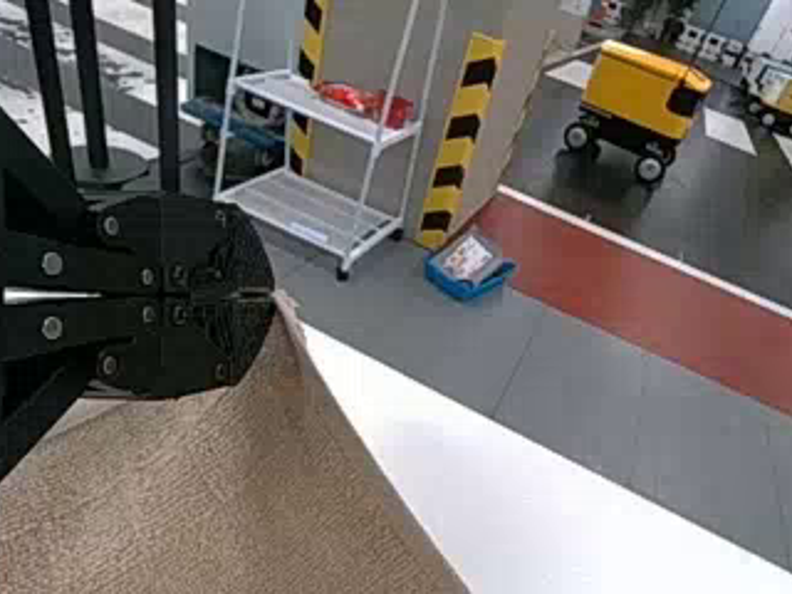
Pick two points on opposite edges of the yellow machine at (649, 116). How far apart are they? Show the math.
Actual span ≈ 70.3 cm
Edge pixels: (586, 89), (686, 132)
Span in pixels = √((686 − 586)² + (132 − 89)²) = 109 px
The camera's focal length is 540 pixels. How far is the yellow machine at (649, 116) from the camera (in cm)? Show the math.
Depth = focal length × actual span / span in pixels = 540 × 70.3 / 109 = 348.3 cm
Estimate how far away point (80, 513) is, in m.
0.23
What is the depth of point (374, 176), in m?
2.04
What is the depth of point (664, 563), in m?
0.29
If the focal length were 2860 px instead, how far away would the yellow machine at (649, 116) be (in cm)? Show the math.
Depth = focal length × actual span / span in pixels = 2860 × 70.3 / 109 = 1844.6 cm
